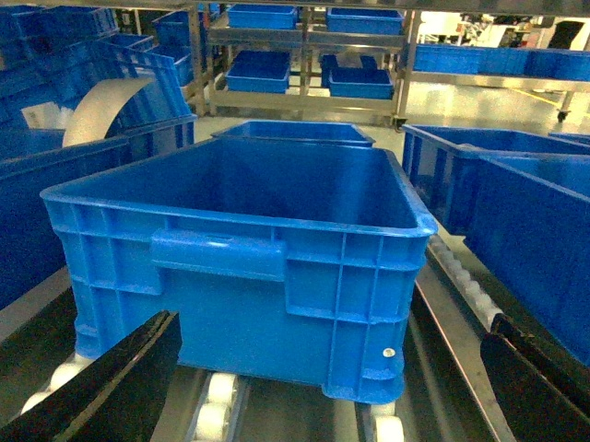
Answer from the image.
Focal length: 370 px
what's the forward distance to the large blue crate at (279, 244) from the fingertips along the gripper's axis
=> Approximately 6.3 in.
